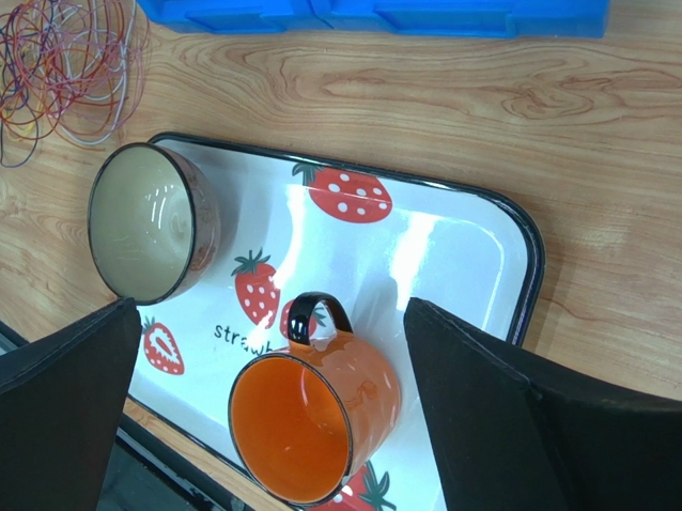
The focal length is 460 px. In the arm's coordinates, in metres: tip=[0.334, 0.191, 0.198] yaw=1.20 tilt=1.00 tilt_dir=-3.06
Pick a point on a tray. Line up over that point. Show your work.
Tray: pixel (435, 243)
Spot straight below the gripper: (432, 272)
Offset right in the picture ≈ 0.002 m
Offset up in the picture ≈ 0.019 m
Picture right, in the arm's axes = (cos(yaw), sin(yaw)) = (cos(1.20), sin(1.20)) = (0.362, 0.932)
Picture up, in the arm's axes = (-sin(yaw), cos(yaw)) = (-0.932, 0.362)
Move = offset right × picture right + offset up × picture up = 0.002 × (0.362, 0.932) + 0.019 × (-0.932, 0.362) = (-0.017, 0.009) m
New position = tip + move = (0.334, 0.191) + (-0.017, 0.009) = (0.317, 0.200) m
Distance to move = √((-0.017)² + 0.009²) = 0.019 m
Already lined up (within 0.02 m)? 0.019 < 0.02, so yes
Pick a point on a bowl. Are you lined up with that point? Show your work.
Bowl: pixel (154, 205)
Spot straight below the gripper: (432, 272)
Offset right in the picture ≈ -0.240 m
Offset up in the picture ≈ 0.054 m
Picture right, in the arm's axes = (cos(yaw), sin(yaw)) = (cos(1.20), sin(1.20)) = (0.362, 0.932)
Picture up, in the arm's axes = (-sin(yaw), cos(yaw)) = (-0.932, 0.362)
Move = offset right × picture right + offset up × picture up = -0.240 × (0.362, 0.932) + 0.054 × (-0.932, 0.362) = (-0.137, -0.204) m
New position = tip + move = (0.334, 0.191) + (-0.137, -0.204) = (0.197, -0.013) m
Distance to move = √((-0.137)² + (-0.204)²) = 0.246 m
Lined up (within 0.02 m)? 0.246 ≥ 0.02, so no
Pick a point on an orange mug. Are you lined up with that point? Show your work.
Orange mug: pixel (315, 398)
Spot straight below the gripper: (432, 272)
Offset right in the picture ≈ -0.085 m
Offset up in the picture ≈ -0.097 m
Picture right, in the arm's axes = (cos(yaw), sin(yaw)) = (cos(1.20), sin(1.20)) = (0.362, 0.932)
Picture up, in the arm's axes = (-sin(yaw), cos(yaw)) = (-0.932, 0.362)
Move = offset right × picture right + offset up × picture up = -0.085 × (0.362, 0.932) + (-0.097) × (-0.932, 0.362) = (0.060, -0.114) m
New position = tip + move = (0.334, 0.191) + (0.060, -0.114) = (0.394, 0.077) m
Distance to move = √(0.060² + (-0.114)²) = 0.129 m
Lined up (within 0.02 m)? 0.129 ≥ 0.02, so no
